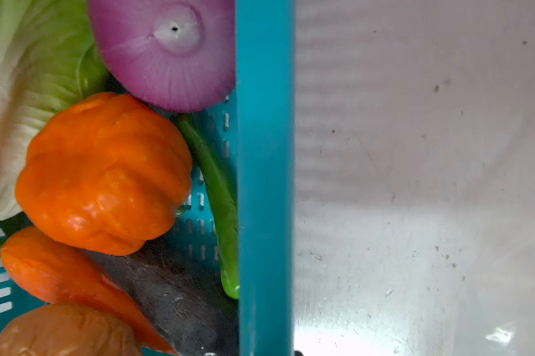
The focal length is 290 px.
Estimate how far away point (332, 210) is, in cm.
16.8
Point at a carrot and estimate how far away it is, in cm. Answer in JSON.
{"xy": [48, 267], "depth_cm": 16.1}
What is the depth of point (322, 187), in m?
0.168
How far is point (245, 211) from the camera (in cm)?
6.9
